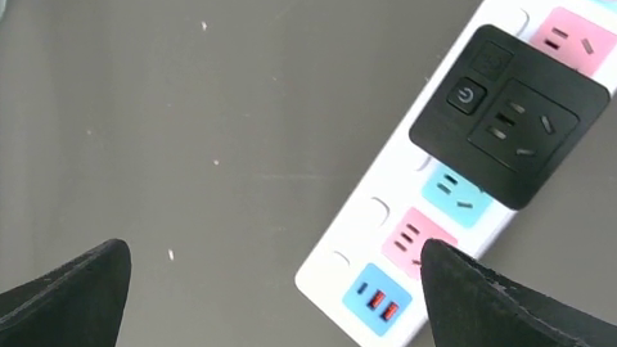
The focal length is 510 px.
Q1. Camera distance of the black cube adapter at pixel 509,111?
[A] 204 mm [B] 317 mm
A1. A

Q2. How broad is the black cube adapter at pixel 509,111?
[A] 58 mm [B] 121 mm
A2. A

Q3. What's the z-distance of the white power strip from the camera?
[A] 135 mm [B] 286 mm
A3. B

